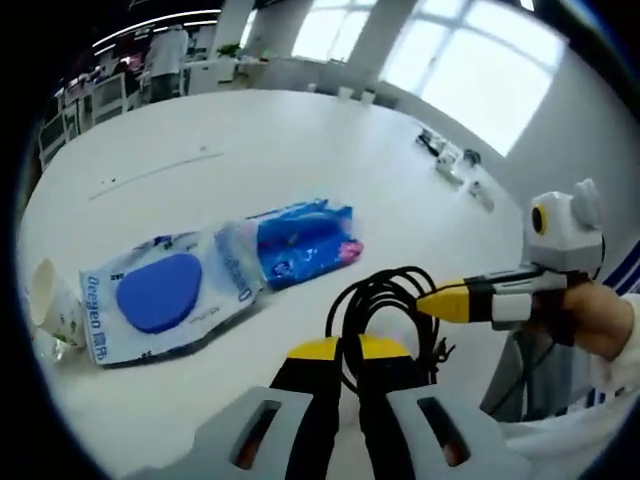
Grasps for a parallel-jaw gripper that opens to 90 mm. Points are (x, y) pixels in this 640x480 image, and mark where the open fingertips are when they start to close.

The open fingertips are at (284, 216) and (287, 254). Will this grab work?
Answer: Yes

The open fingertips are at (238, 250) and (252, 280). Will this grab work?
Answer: No

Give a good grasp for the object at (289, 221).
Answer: [[279, 216], [293, 254]]

